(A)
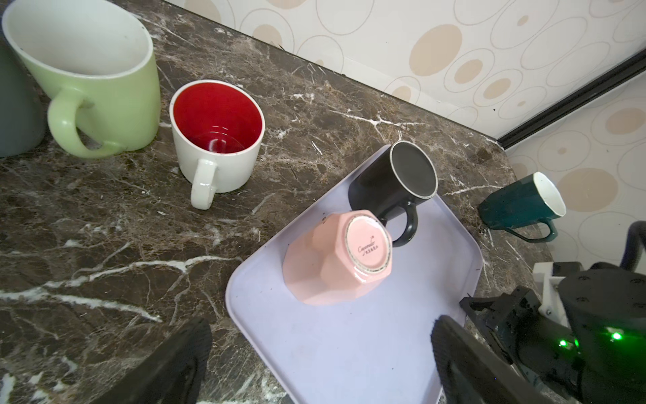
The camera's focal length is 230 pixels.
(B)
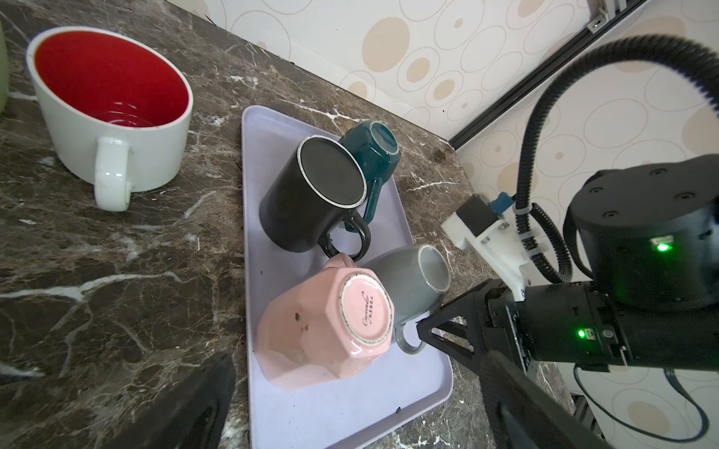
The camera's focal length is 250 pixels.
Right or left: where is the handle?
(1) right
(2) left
(2) left
